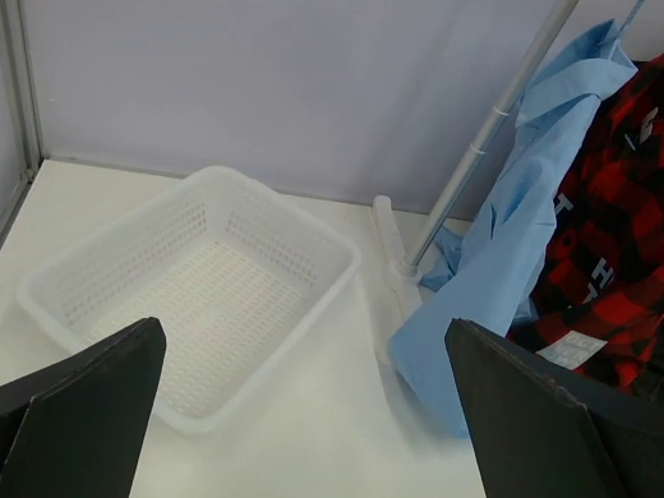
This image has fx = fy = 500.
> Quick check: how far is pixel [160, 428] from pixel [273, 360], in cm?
roughly 14.5 centimetres
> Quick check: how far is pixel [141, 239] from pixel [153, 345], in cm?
roughly 53.1 centimetres
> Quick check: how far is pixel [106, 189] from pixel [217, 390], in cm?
roughly 39.3 centimetres
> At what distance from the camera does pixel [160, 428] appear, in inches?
Estimated at 20.6 inches.
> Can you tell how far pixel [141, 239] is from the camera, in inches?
About 24.9 inches.
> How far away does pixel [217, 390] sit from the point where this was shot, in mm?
The camera is 577 millimetres from pixel [217, 390].
